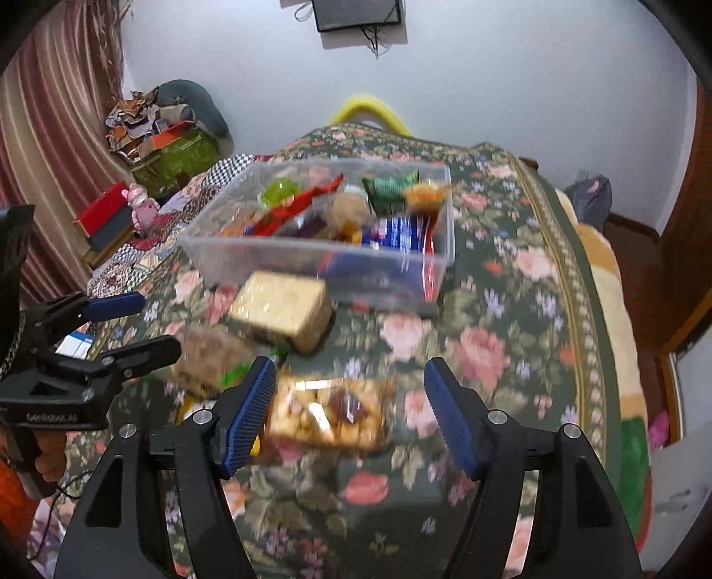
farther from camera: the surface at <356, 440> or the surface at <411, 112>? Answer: the surface at <411, 112>
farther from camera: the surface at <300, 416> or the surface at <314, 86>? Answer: the surface at <314, 86>
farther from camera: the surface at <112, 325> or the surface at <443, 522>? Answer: the surface at <112, 325>
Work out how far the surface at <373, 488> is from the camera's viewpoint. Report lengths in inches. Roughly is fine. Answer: approx. 6 inches
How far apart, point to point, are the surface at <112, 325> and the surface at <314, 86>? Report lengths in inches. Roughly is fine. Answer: approx. 56 inches
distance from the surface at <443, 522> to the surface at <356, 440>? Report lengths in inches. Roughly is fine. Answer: approx. 3 inches
